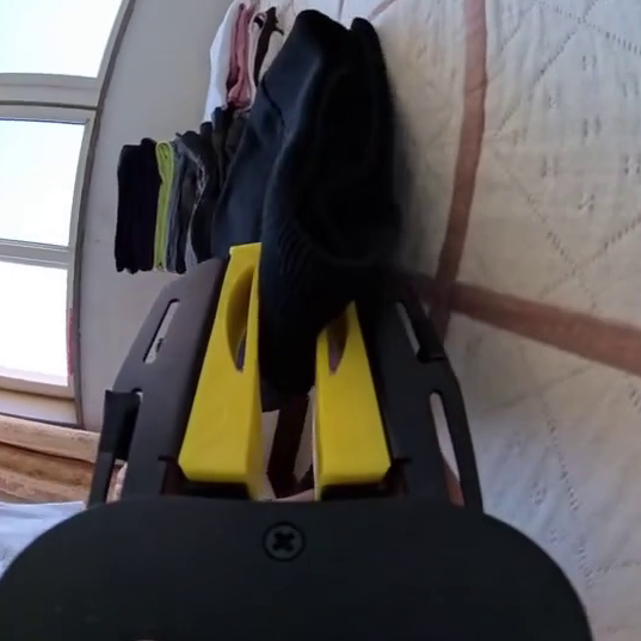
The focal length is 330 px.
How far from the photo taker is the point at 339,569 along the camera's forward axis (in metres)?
0.04

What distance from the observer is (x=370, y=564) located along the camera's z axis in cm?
4.6

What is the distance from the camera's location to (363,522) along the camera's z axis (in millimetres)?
50

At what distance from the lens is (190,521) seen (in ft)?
0.15

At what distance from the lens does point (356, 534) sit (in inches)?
1.93

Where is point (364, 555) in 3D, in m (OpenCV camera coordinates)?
(0.008, 0.038, 0.047)

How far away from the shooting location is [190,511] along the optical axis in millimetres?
49

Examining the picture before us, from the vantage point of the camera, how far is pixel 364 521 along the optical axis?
0.166 ft

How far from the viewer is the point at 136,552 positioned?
0.04m

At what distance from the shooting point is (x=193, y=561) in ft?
0.14
